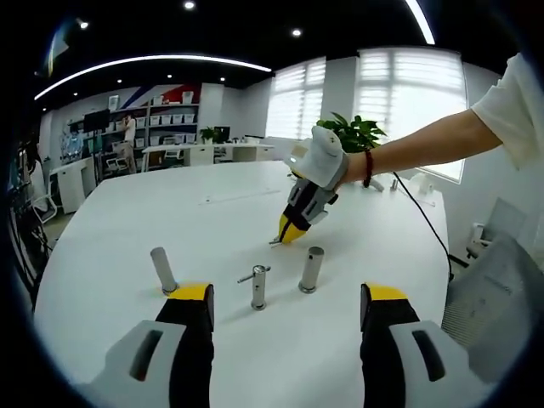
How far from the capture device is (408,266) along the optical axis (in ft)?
0.918

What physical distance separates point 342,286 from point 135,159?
17.599 ft

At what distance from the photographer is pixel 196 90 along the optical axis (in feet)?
13.162

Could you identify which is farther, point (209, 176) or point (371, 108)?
point (371, 108)

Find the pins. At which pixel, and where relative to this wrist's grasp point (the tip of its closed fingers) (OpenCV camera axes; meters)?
(258, 285), offset (-0.030, 0.023, 0.058)

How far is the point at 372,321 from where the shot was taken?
0.064 metres

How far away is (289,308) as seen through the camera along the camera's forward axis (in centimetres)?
19.5

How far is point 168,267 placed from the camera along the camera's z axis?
17.5cm

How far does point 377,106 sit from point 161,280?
2.892 metres

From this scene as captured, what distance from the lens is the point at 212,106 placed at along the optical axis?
4461 mm

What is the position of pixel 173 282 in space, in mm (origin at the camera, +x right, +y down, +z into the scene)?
(-141, 96, 183)

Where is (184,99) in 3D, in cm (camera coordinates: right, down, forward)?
(-280.5, -304.5, 379.3)

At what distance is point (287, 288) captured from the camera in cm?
22.8

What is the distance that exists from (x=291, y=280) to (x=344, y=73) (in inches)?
128.63

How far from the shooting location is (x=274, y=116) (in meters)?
3.961

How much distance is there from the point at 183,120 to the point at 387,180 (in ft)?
16.680

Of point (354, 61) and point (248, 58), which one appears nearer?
point (354, 61)

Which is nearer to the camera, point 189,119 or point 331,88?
point 331,88
